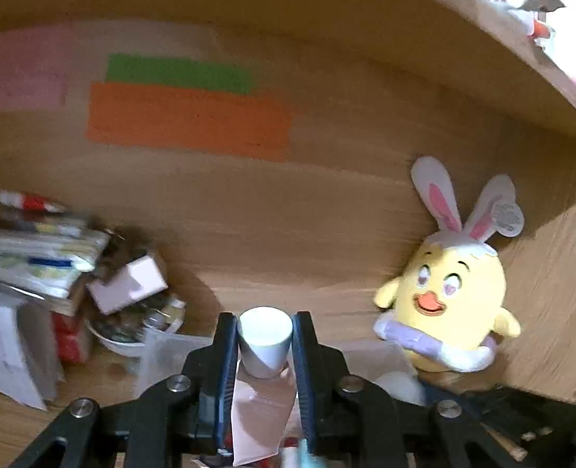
**Question:** Can you tell if pixel <75, 210> is more than 100 mm away from the camera? Answer in JSON.
**Answer:** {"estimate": true}

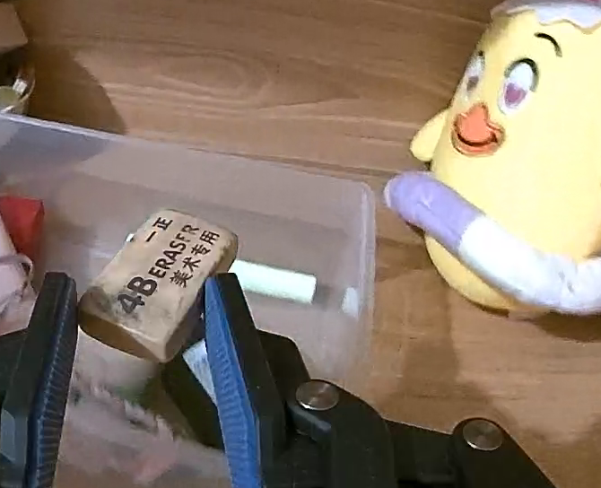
**Question:** Can you tell if pixel <300, 340> is more than 500 mm away from the camera? Answer in JSON.
**Answer:** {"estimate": false}

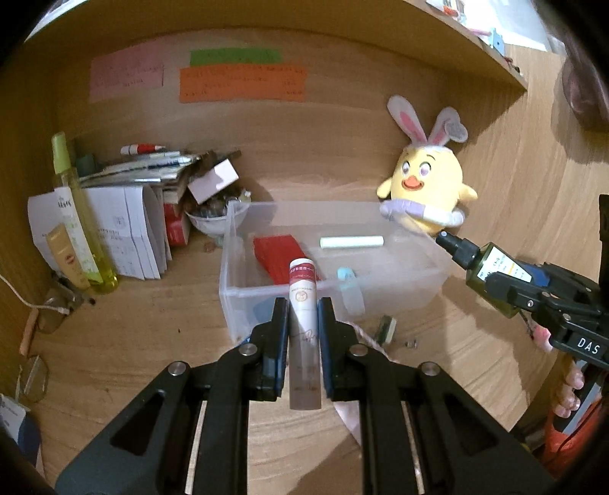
**Question:** Can you tell if pixel <472, 348> is more than 500 mm away from the camera? Answer in JSON.
**Answer:** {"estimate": false}

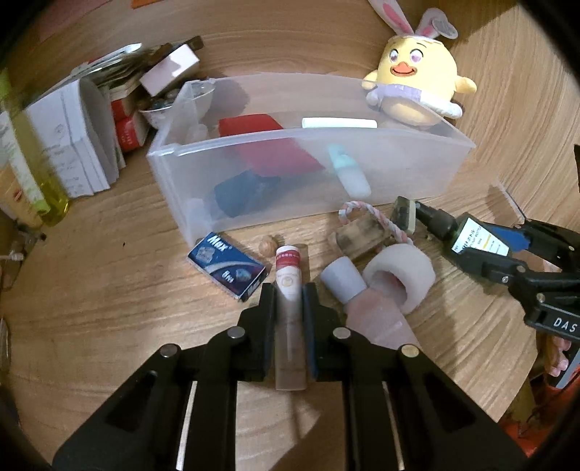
**Question:** Can you tell if pixel <218, 284> is more than 80 mm away from the camera? Answer in JSON.
**Answer:** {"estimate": true}

